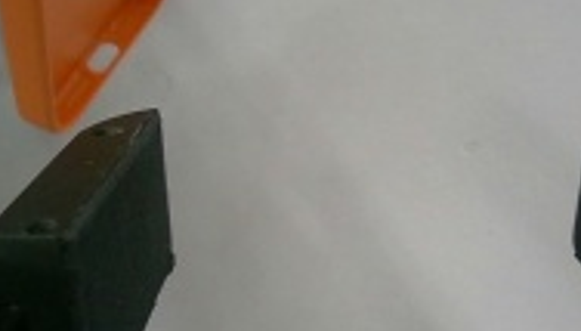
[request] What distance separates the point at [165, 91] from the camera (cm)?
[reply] 31.0 cm.
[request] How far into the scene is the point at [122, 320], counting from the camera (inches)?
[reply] 3.4 in.
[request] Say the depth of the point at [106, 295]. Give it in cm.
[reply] 8.1 cm.
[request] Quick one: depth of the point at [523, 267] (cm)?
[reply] 21.1 cm.
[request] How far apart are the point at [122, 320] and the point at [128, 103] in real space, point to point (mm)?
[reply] 239 mm.
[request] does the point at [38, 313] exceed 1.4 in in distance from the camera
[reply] Yes.
